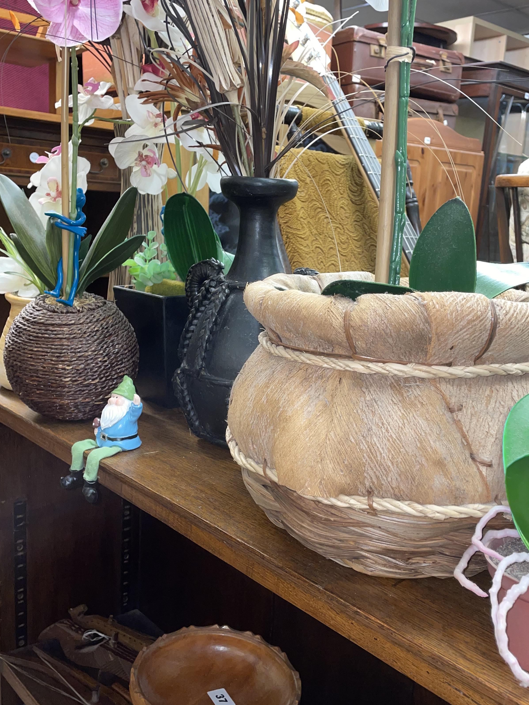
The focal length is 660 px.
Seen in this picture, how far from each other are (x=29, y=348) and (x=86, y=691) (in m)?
0.56

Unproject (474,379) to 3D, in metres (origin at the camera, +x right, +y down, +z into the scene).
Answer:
(0.13, 0.02, 0.42)

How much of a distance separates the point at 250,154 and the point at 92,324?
10.6 inches

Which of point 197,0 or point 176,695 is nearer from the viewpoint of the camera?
point 197,0

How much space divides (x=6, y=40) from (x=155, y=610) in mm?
1520

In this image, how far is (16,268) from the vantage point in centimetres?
92

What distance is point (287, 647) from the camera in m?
1.04

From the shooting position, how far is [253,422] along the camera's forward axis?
480 mm

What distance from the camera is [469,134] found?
431 cm

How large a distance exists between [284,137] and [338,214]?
0.72 metres

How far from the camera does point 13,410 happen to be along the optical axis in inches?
33.8

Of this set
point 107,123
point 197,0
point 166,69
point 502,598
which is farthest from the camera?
point 107,123

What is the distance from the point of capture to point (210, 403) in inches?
27.8

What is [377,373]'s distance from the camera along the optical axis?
0.42m

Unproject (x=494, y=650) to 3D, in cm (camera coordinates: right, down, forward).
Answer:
(14, 18, 40)

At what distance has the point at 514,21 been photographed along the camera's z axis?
571 centimetres

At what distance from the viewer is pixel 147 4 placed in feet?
2.50

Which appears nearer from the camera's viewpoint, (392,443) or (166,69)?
(392,443)

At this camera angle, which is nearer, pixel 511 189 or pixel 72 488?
pixel 72 488

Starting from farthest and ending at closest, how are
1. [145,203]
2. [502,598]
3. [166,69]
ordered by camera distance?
1. [145,203]
2. [166,69]
3. [502,598]

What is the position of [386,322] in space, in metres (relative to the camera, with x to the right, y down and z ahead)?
(0.07, -0.02, 0.40)

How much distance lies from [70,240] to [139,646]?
26.9 inches

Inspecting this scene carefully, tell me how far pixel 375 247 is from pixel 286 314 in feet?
3.40
